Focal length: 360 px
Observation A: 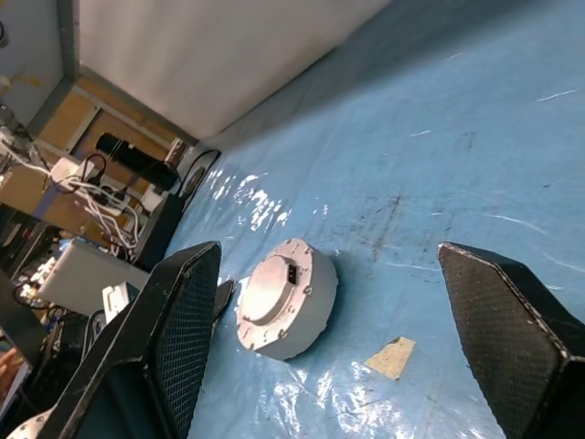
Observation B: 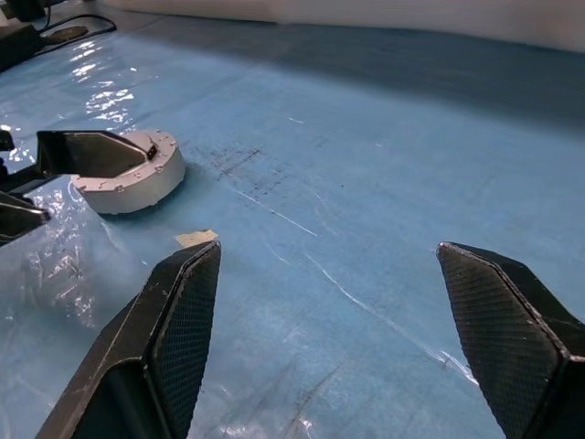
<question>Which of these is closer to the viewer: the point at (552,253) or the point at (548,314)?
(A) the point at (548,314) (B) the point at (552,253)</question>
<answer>(A) the point at (548,314)</answer>
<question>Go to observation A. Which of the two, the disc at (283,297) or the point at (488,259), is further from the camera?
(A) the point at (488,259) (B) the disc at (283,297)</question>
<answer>(B) the disc at (283,297)</answer>
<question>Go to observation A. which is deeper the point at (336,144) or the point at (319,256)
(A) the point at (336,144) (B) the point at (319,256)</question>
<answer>(A) the point at (336,144)</answer>
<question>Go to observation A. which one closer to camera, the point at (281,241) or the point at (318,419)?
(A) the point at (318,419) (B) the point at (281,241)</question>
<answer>(A) the point at (318,419)</answer>
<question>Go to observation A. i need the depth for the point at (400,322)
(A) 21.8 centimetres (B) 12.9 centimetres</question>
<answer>(A) 21.8 centimetres</answer>
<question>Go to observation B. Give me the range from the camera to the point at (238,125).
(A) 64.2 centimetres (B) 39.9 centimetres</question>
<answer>(B) 39.9 centimetres</answer>
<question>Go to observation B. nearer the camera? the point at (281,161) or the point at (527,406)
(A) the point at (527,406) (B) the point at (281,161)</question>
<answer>(A) the point at (527,406)</answer>
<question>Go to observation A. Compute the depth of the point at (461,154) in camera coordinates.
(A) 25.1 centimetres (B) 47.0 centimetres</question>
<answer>(A) 25.1 centimetres</answer>
